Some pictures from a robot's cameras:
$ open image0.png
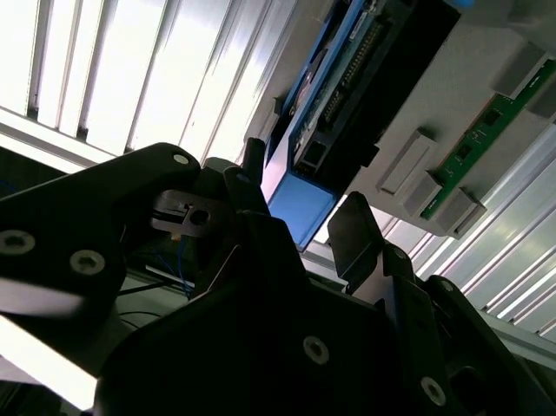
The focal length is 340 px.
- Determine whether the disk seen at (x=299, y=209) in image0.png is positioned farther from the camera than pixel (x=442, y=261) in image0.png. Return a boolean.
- false
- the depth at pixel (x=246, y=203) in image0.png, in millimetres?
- ~104 millimeters
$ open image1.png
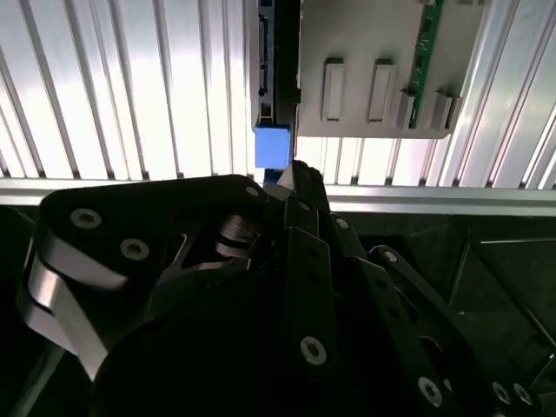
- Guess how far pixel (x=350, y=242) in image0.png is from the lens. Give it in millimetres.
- ~140 millimeters
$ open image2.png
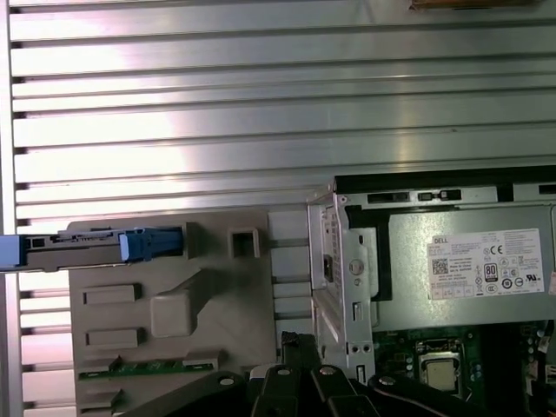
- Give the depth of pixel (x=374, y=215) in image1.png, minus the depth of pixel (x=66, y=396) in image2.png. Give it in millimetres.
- 977 millimeters
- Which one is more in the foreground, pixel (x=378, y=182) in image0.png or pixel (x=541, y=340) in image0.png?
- pixel (x=378, y=182) in image0.png
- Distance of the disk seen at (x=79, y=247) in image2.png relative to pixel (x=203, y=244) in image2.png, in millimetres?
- ~158 millimeters
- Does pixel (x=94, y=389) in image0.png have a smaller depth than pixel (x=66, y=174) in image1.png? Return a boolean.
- true
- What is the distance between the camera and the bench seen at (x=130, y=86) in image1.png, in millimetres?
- ~340 millimeters
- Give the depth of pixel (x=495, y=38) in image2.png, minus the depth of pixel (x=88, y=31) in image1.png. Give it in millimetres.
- 81 millimeters
